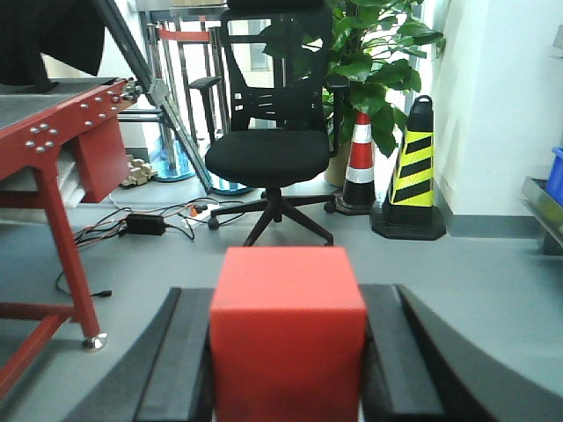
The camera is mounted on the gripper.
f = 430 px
In terms of distance to the camera, which is greater: point (x=534, y=136) or point (x=305, y=379)? Format: JSON -> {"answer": "point (x=534, y=136)"}
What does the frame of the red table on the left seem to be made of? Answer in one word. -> Metal
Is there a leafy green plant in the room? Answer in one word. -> Yes
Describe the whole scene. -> A red block is in front of the camera, close up, with dark gripper parts on both sides of it. Behind it is a room with a grey floor, a black office chair, a leafy plant, an orange-and-white traffic cone and a black-and-yellow striped warning post. A red table frame stands on the left, with cables on the floor near it.
Point (x=34, y=186) — depth, in meters? Format: JSON -> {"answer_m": 1.20}
So which is further, point (x=380, y=351) or point (x=91, y=335)? Format: JSON -> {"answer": "point (x=91, y=335)"}
Determine whether point (x=306, y=193) or the spot @ (x=288, y=330) is closer to the camera. Format: JSON -> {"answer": "spot @ (x=288, y=330)"}
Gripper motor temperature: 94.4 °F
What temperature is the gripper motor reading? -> The gripper motor is reading 94.4 °F.
